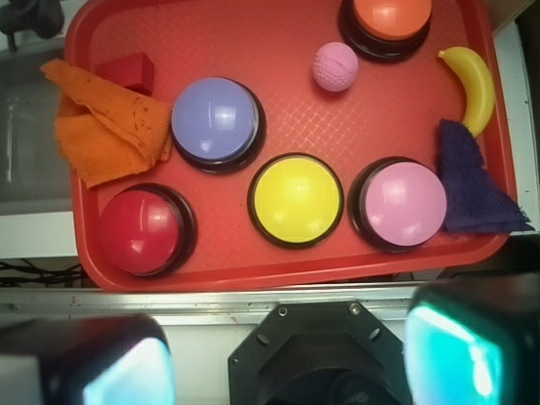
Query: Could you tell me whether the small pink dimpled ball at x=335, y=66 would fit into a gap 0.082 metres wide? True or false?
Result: true
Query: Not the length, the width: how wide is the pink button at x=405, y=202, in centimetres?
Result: Around 7.2 centimetres across.
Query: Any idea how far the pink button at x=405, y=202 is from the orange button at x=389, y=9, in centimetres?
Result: Roughly 17.0 centimetres.
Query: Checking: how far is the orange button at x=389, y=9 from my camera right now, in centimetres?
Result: Roughly 27.2 centimetres from the viewpoint.
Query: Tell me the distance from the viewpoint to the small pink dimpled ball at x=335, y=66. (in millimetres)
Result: Its depth is about 276 millimetres.
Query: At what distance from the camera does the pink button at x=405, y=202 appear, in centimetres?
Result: 27.5 centimetres from the camera.
